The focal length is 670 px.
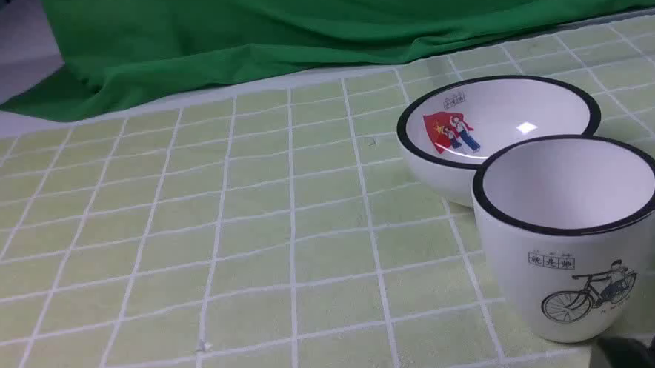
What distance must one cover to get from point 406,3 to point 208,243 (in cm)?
31.8

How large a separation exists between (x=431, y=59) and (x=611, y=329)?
1.141 feet

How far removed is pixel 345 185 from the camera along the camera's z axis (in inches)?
17.48

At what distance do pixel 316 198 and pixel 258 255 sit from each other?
6.2cm

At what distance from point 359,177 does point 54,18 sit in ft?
1.225

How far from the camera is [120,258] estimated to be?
42.3 centimetres

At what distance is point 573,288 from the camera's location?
0.256 meters

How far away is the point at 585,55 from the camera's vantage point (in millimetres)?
544

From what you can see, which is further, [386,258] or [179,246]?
[179,246]

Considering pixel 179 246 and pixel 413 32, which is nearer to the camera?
pixel 179 246

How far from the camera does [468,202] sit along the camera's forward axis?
363mm

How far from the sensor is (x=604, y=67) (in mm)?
519

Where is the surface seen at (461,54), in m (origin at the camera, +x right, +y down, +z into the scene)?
(0.118, -0.114, 0.590)

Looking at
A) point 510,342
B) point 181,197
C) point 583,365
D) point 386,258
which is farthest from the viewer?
point 181,197

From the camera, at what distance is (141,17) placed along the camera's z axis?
2.110 ft

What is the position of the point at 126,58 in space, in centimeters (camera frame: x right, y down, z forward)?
(-18.8, -11.7, 65.7)

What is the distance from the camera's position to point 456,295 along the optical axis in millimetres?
335

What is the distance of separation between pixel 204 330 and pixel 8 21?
0.774m

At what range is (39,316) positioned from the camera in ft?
1.279

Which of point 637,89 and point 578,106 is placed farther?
point 637,89

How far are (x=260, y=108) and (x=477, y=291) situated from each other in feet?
0.981

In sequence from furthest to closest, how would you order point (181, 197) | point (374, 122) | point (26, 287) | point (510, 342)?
point (374, 122), point (181, 197), point (26, 287), point (510, 342)

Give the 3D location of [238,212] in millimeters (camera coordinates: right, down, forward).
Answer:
(-58, 19, 442)
